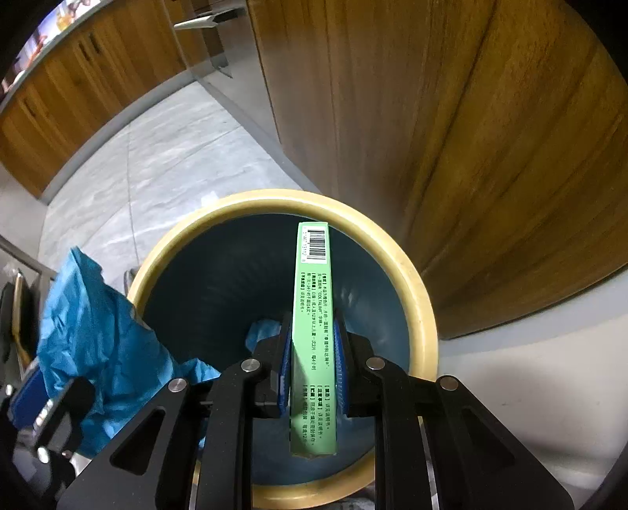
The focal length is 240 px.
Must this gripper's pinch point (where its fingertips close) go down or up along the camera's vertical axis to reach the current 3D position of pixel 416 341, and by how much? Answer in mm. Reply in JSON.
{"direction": "down", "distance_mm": 19}

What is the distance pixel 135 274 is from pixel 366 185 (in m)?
0.287

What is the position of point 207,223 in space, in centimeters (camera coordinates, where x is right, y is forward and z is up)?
(-9.7, 20.1, 3.2)

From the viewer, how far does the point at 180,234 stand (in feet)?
0.639

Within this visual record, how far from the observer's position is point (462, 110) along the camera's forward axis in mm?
103

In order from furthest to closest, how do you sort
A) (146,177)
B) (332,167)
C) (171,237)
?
1. (146,177)
2. (332,167)
3. (171,237)

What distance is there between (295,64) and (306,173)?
21.0 cm

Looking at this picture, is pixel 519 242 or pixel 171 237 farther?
pixel 171 237

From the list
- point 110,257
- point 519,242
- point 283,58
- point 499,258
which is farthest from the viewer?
point 110,257

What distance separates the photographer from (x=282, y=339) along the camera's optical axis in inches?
3.73

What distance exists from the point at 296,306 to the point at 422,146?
144 millimetres

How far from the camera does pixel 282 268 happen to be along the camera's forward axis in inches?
11.29

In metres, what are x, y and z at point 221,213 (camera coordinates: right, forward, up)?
(-0.083, 0.200, 0.041)

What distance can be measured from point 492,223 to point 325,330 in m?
0.133

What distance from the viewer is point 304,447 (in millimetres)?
71

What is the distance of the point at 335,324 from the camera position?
10.6cm

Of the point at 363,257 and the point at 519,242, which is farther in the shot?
the point at 363,257

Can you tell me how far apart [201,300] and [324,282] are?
188 mm

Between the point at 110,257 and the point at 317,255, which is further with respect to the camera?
the point at 110,257

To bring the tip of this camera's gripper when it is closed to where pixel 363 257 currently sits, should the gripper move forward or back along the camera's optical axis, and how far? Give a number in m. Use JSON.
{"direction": "forward", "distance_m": 0.064}

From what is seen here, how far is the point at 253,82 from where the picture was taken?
1.121 feet

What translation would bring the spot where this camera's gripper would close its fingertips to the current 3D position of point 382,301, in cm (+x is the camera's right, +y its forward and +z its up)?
(5.7, 7.3, -0.1)

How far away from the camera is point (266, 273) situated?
290 millimetres

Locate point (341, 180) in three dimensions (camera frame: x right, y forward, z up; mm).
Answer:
(35, 306, 104)

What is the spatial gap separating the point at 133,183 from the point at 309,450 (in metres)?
0.905

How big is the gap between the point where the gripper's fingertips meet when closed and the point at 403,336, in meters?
0.080

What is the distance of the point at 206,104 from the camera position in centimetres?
78.5
